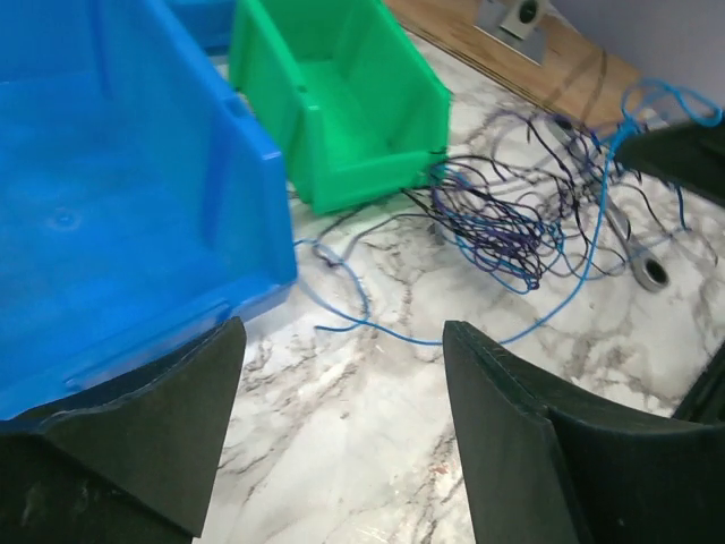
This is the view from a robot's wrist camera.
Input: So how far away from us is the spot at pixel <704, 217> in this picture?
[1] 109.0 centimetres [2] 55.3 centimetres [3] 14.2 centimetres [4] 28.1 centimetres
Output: [2] 55.3 centimetres
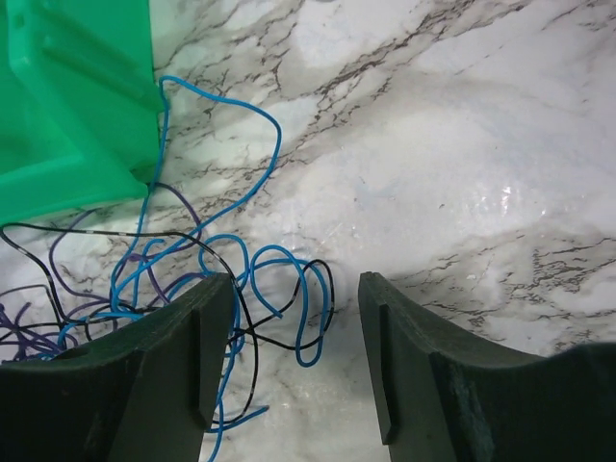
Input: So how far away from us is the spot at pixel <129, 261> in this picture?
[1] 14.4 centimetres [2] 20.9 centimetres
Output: [2] 20.9 centimetres
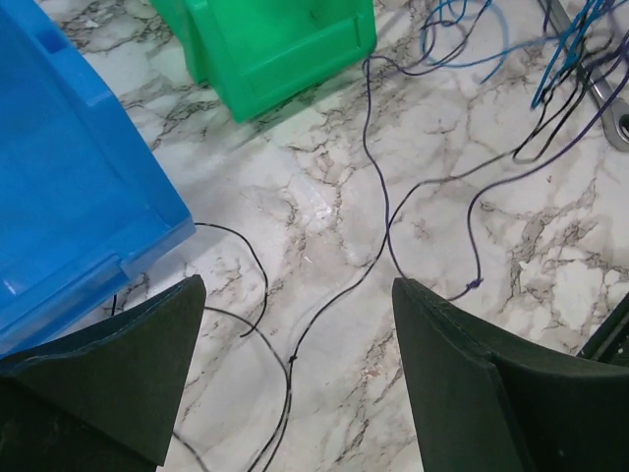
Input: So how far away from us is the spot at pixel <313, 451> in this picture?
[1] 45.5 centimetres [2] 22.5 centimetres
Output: [2] 22.5 centimetres
